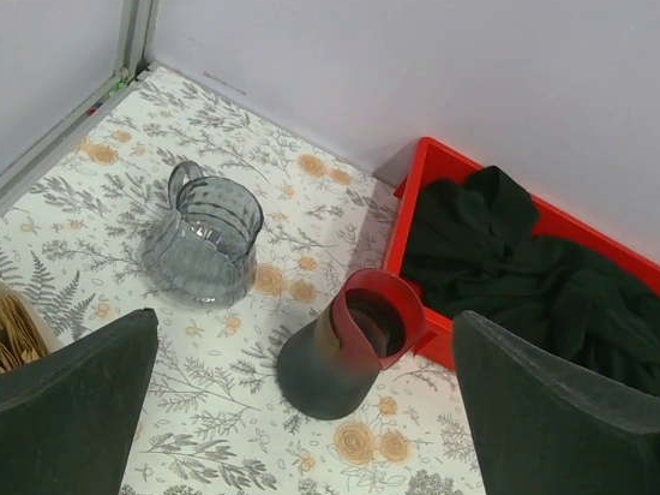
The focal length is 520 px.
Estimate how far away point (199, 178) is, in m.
0.454
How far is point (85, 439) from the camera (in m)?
0.104
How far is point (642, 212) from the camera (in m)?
0.675
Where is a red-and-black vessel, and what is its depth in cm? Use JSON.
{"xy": [354, 341], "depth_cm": 38.0}
